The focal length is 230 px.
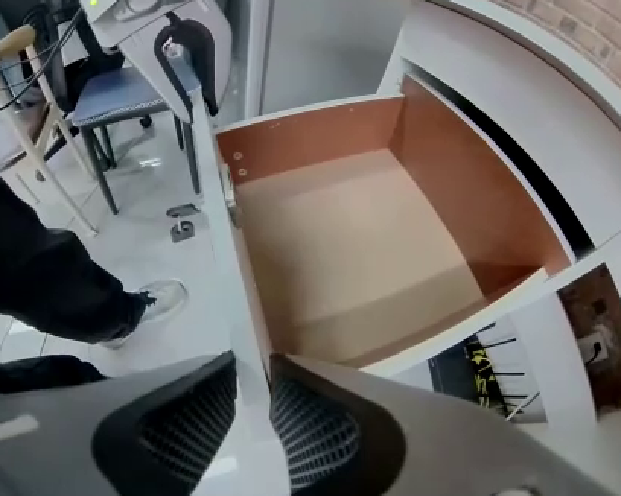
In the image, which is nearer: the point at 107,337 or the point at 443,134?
the point at 443,134

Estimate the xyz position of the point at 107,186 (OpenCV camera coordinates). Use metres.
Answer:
(-0.684, -0.216, 0.578)

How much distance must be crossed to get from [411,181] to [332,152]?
13.1cm

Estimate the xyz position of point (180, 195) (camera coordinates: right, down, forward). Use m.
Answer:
(-0.512, -0.214, 0.806)

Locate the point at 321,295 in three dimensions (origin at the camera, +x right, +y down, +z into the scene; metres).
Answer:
(0.014, 0.055, 0.267)

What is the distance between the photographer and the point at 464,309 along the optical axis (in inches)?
10.93

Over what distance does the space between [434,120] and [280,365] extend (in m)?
0.331

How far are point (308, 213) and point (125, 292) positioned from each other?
20.95 inches

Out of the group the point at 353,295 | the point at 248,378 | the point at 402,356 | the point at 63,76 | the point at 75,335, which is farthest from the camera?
the point at 63,76

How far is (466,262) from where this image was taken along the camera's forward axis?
1.002ft

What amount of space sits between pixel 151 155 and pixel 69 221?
0.483 meters

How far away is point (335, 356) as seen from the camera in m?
0.236

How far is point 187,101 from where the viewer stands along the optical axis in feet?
0.581

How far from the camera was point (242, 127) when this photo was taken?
25.3cm

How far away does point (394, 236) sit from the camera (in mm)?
311

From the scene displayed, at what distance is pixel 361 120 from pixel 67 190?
3.916ft

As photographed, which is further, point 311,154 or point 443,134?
point 311,154

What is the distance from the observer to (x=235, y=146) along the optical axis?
0.883 ft

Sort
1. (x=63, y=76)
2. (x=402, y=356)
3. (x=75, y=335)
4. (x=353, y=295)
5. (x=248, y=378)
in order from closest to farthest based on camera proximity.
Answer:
1. (x=248, y=378)
2. (x=402, y=356)
3. (x=353, y=295)
4. (x=75, y=335)
5. (x=63, y=76)

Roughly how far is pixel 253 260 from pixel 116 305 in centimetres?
42.6

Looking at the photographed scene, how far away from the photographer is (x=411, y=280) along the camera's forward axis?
0.931ft

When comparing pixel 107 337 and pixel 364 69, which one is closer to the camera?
pixel 107 337

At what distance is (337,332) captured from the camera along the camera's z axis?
0.816 ft
